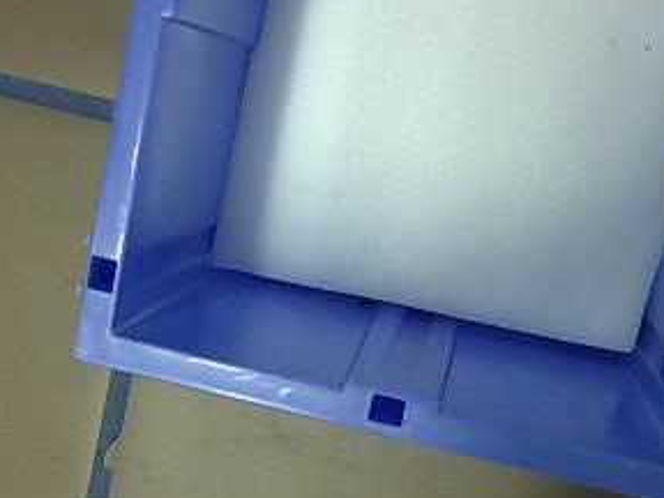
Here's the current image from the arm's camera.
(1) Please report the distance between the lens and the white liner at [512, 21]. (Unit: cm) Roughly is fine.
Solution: about 41 centimeters
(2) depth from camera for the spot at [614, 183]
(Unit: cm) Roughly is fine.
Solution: about 41 centimeters
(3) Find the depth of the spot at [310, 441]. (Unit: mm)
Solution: about 470 millimeters
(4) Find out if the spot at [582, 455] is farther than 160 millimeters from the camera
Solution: yes
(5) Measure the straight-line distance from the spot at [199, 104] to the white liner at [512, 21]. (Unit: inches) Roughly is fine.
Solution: about 5 inches
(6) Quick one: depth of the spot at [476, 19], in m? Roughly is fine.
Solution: about 0.41 meters
